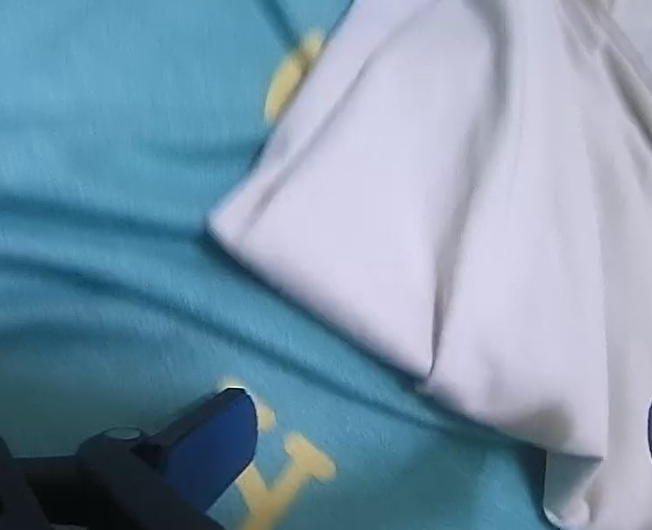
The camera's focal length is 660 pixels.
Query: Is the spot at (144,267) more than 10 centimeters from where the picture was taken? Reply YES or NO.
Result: YES
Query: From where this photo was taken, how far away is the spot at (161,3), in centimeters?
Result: 19.2
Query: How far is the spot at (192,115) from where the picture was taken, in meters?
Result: 0.186
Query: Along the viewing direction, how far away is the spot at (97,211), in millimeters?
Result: 162
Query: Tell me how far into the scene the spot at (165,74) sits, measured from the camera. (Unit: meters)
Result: 0.185
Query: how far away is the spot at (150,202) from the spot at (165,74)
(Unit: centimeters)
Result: 4.2
